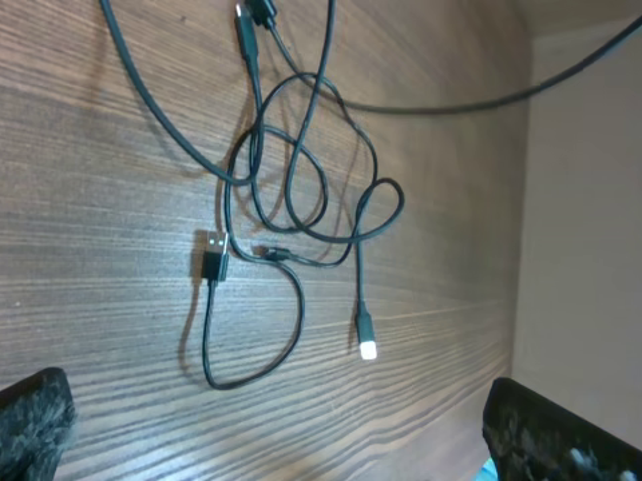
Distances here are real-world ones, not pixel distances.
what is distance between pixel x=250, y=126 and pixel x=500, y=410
228 mm
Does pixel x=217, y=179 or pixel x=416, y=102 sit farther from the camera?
Pixel x=416, y=102
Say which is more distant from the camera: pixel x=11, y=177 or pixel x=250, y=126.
Pixel x=250, y=126
